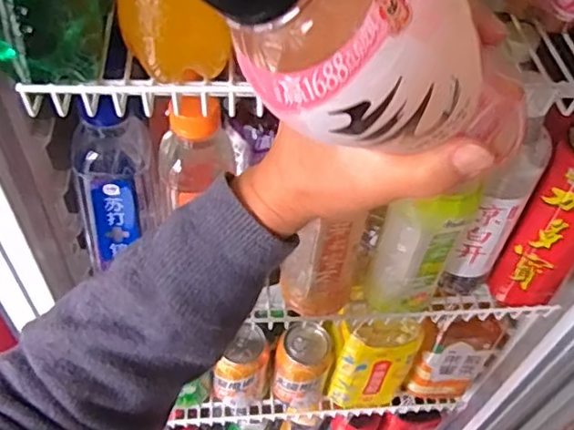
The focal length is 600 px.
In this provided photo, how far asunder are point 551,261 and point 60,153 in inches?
15.38

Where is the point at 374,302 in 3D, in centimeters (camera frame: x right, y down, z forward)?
(7.9, 7.9, 53.6)

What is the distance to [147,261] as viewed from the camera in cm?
29.9

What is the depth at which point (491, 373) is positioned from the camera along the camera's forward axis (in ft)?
2.456

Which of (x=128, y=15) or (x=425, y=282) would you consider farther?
(x=425, y=282)

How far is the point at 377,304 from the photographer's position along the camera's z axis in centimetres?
53.4

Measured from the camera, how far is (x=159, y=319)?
11.47 inches

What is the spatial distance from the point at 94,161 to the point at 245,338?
31.4 cm

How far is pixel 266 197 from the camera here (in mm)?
285

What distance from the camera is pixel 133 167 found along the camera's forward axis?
41.7 cm

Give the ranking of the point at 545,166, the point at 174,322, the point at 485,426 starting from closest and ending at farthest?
the point at 174,322, the point at 545,166, the point at 485,426

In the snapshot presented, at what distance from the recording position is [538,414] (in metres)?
0.640

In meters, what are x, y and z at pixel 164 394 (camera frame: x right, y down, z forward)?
(-0.066, 0.096, 0.320)

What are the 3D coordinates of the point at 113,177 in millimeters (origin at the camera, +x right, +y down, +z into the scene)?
(-121, -26, 416)

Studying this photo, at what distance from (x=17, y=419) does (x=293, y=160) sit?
0.184 meters

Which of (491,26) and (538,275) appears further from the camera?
(538,275)

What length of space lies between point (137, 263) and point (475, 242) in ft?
0.988

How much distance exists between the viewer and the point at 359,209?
257mm

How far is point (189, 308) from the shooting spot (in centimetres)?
29.1

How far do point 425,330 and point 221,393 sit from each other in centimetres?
24.9

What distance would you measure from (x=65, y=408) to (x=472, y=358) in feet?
1.621

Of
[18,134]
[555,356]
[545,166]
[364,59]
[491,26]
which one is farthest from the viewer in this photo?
[555,356]

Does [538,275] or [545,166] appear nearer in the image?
[545,166]
